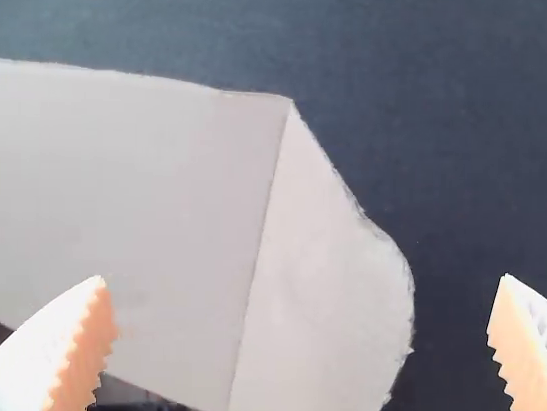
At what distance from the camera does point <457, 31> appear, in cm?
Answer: 39.6
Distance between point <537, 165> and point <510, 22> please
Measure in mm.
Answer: 137
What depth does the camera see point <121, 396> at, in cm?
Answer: 30.0
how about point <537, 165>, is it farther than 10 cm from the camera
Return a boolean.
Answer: true
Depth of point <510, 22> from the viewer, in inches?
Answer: 15.5
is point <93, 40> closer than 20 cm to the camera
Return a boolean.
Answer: false
